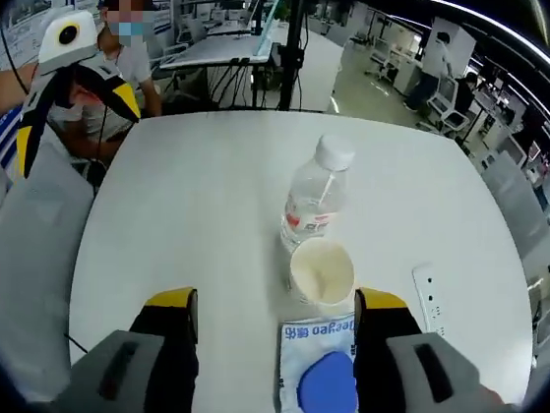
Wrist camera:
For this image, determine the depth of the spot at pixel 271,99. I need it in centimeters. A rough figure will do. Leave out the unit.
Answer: 200
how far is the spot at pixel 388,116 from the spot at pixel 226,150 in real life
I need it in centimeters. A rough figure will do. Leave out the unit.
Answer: 272
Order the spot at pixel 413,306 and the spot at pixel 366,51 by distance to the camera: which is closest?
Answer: spot at pixel 413,306
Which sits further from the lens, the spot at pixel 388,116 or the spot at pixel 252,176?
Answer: spot at pixel 388,116
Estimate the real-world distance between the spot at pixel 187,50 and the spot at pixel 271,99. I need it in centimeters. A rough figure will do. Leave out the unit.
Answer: 171
